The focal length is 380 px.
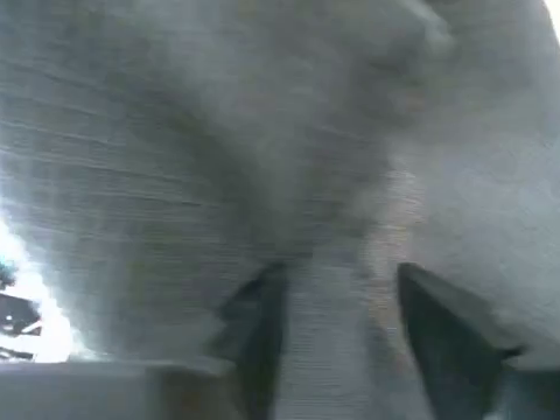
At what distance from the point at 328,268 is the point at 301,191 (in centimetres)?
2.5

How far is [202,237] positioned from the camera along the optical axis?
4.02 inches

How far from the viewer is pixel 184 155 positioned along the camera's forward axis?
0.099m

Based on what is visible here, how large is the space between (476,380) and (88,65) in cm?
10.3

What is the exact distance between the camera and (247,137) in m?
0.104

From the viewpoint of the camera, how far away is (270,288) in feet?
0.277

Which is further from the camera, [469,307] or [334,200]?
[334,200]

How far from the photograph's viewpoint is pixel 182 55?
0.309ft

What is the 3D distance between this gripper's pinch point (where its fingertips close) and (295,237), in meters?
0.021

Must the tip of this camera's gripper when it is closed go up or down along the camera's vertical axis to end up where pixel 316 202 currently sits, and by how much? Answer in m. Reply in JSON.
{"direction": "up", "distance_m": 0.022}

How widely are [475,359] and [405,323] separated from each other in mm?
35

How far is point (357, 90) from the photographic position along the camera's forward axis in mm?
114

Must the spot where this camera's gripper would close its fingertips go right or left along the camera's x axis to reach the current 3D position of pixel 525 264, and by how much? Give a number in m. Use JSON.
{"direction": "right", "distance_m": 0.059}

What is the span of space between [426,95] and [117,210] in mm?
101

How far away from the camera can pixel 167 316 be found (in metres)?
0.099

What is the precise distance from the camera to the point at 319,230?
0.116 m

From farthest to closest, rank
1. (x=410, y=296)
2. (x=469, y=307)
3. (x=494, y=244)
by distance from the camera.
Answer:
(x=494, y=244) > (x=410, y=296) > (x=469, y=307)

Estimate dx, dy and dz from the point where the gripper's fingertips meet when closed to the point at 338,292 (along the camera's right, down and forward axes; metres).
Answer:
(-0.002, 0.005, 0.007)

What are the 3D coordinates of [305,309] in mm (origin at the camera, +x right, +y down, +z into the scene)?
(7, 29, 110)

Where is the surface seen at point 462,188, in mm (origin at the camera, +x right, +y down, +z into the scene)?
(61, -7, 122)

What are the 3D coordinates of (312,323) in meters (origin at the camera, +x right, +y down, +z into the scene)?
(0.009, 0.033, 0.109)

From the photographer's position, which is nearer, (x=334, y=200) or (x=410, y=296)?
(x=410, y=296)

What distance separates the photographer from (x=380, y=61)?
114 millimetres

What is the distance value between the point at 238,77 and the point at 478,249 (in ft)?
0.292

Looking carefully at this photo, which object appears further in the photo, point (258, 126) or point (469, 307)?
point (258, 126)

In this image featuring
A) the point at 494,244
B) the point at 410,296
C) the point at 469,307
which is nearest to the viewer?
the point at 469,307

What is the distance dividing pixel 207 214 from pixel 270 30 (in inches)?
2.02
